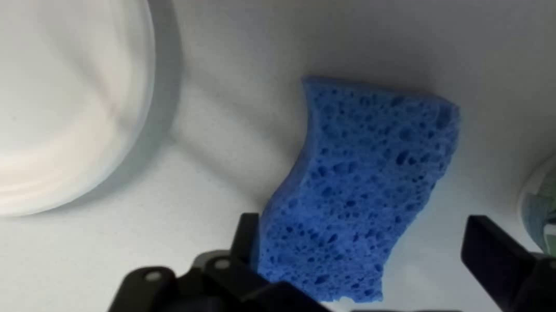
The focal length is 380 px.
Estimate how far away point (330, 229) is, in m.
0.176
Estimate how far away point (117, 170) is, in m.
0.177
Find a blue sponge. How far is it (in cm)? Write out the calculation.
Pixel: (347, 201)
Opposite edges: (290, 171), (418, 211)
Span in pixels = √((418 - 290)² + (211 - 171)²) = 134 px
Physical span ≈ 6.2 cm
Distance = focal length × physical span / span in pixels = 380 × 6.2 / 134 = 17.6 cm
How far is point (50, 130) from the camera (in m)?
0.163
